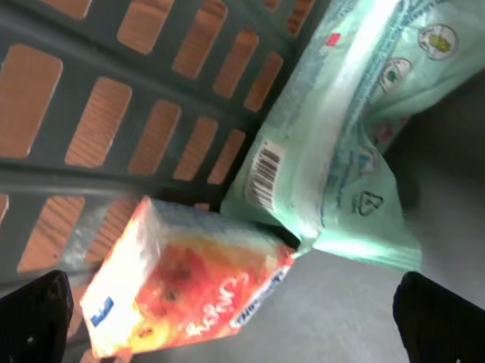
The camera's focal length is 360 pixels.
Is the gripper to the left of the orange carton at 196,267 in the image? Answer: no
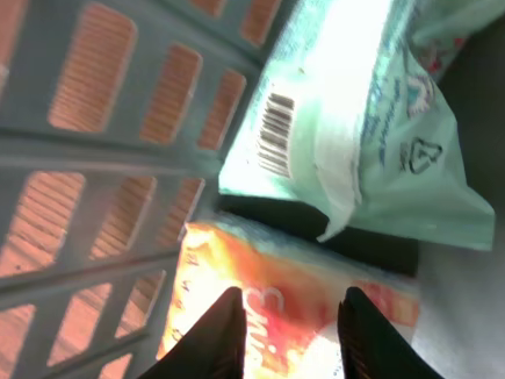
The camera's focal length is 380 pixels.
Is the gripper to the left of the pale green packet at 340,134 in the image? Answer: yes
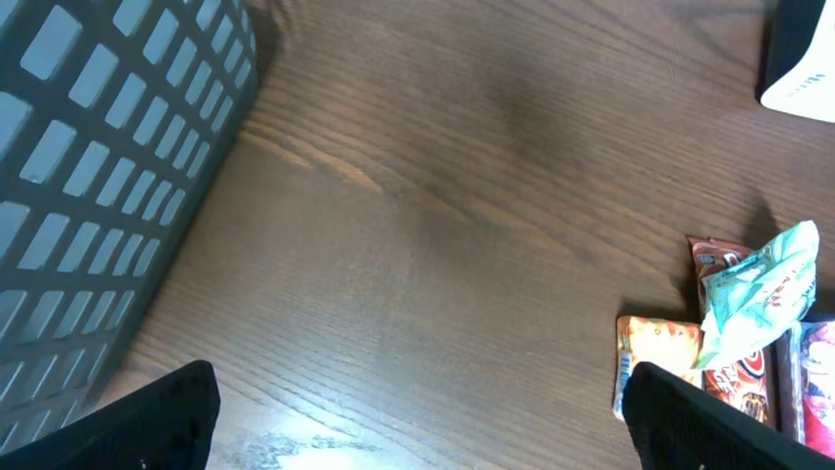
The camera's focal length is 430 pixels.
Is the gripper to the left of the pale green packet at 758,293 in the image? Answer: yes
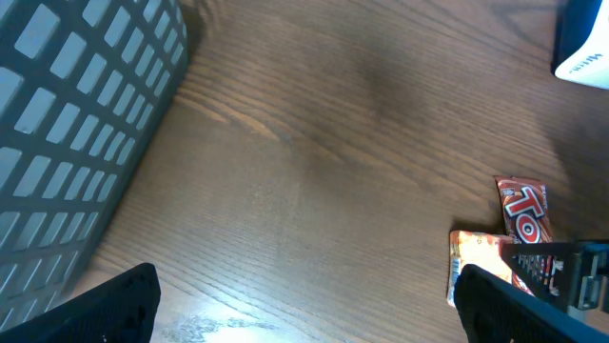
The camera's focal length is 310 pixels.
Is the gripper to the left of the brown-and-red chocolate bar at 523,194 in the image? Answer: yes
